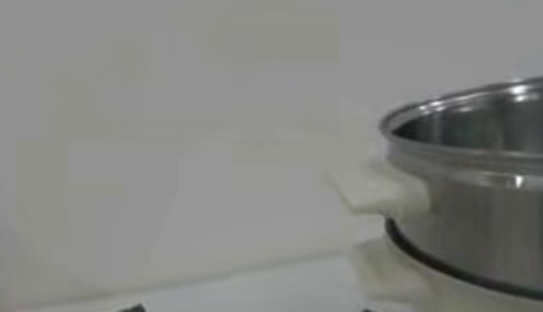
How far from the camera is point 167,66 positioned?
659mm

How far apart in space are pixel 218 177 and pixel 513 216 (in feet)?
1.477

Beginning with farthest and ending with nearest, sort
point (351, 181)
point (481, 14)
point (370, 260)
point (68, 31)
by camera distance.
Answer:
point (481, 14)
point (68, 31)
point (370, 260)
point (351, 181)

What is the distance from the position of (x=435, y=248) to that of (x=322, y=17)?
40.1cm

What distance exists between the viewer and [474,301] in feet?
1.024

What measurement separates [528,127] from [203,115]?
1.173 ft

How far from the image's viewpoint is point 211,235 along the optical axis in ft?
2.310

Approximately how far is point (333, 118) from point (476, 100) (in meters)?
0.239

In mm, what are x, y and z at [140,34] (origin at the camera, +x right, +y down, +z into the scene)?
(-154, -142, 649)

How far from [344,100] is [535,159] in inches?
16.86

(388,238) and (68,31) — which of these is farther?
(68,31)

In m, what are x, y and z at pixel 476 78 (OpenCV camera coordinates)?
(0.249, -0.094, 0.701)

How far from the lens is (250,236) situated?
2.330 ft

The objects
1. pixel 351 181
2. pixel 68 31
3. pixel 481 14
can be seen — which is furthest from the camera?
pixel 481 14

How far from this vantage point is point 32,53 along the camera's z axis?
2.094 ft

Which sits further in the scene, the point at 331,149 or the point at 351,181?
the point at 331,149

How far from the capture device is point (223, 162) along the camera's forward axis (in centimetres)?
68.8

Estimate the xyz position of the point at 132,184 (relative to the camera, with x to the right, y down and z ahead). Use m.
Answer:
(-0.174, 0.036, 0.680)

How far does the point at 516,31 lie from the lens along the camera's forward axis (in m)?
0.695

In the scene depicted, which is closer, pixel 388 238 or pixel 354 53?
pixel 388 238

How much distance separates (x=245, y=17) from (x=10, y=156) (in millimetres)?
329

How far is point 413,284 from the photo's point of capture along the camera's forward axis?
0.348 meters

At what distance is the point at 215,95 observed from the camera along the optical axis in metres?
0.671
